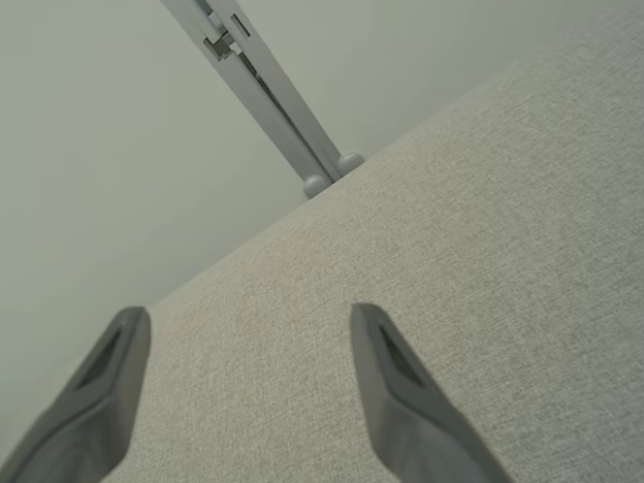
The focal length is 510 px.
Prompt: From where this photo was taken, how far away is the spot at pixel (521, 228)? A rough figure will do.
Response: About 29 centimeters

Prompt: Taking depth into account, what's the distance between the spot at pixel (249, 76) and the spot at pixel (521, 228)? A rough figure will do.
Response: About 56 centimeters

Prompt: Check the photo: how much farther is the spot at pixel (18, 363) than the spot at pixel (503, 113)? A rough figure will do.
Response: About 57 centimeters

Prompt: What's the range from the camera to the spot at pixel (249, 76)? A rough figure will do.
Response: About 75 centimeters

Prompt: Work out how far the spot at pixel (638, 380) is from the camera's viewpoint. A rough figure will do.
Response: About 21 centimeters

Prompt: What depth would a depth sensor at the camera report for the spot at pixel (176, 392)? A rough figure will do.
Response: About 36 centimeters

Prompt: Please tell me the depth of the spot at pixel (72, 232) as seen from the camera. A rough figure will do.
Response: About 83 centimeters

